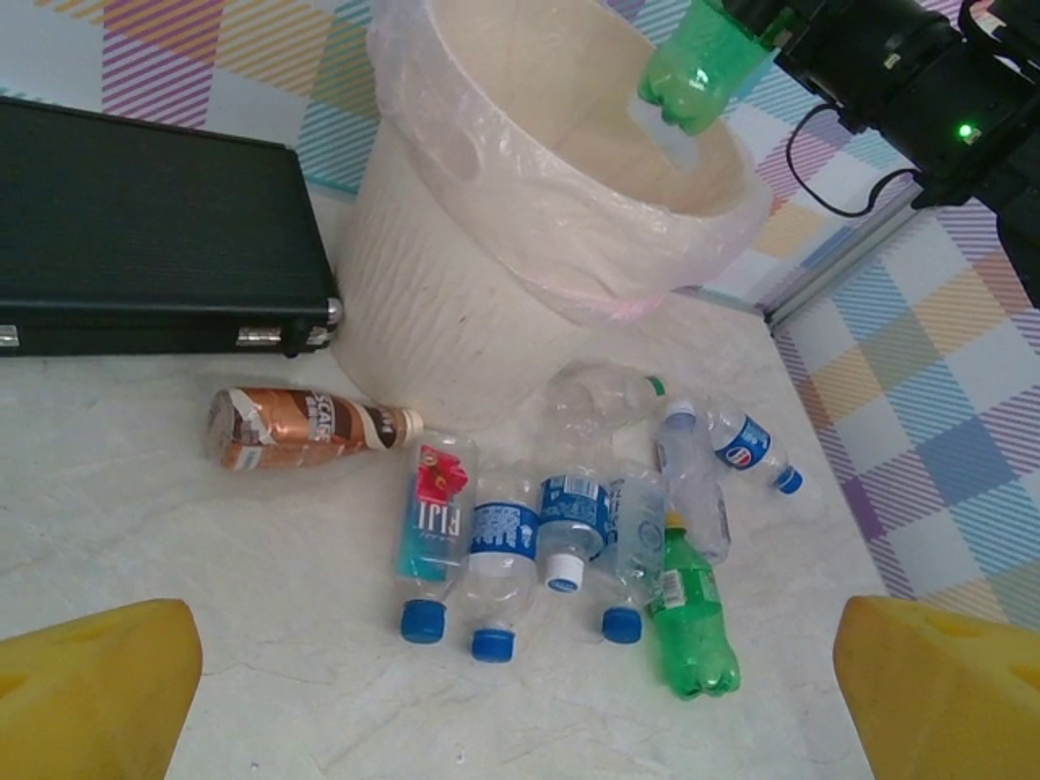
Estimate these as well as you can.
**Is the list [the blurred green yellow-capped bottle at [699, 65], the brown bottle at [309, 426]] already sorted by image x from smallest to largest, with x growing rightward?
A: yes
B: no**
B

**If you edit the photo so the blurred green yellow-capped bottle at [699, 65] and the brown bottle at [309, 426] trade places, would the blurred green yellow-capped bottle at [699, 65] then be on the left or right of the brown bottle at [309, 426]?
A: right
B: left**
B

